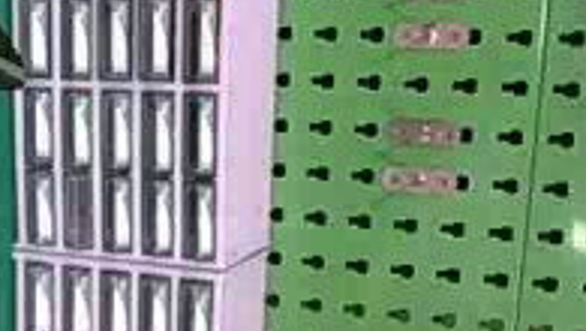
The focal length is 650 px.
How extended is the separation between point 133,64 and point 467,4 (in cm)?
33.9

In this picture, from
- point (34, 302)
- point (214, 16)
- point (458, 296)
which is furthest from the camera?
point (458, 296)

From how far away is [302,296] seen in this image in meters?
0.734

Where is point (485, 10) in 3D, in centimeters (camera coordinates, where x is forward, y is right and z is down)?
(67.5, 19.5, -15.6)

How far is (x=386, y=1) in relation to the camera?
2.296 ft

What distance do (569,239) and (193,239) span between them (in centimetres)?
38.1

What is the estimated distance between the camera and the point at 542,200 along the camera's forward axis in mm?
664

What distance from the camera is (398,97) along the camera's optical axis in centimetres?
70.0

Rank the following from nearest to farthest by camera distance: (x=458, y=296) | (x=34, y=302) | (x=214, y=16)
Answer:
(x=214, y=16)
(x=34, y=302)
(x=458, y=296)

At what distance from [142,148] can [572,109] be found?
1.390 ft

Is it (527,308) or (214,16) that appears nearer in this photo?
(214,16)

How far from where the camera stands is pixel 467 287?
2.251 ft

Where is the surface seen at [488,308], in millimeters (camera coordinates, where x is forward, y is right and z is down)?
(681, 209, 153)

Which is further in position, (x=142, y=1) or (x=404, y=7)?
(x=404, y=7)

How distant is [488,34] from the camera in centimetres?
67.4

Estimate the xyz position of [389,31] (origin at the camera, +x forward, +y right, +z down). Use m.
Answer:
(0.699, 0.101, -0.139)

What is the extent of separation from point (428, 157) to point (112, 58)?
1.089ft

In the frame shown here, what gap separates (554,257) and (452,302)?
11.5cm

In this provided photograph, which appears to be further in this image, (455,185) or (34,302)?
(455,185)

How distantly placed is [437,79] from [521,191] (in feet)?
0.475

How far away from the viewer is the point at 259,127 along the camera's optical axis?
68.5 cm

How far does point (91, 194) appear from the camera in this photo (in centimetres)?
62.2

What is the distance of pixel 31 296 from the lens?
0.639m
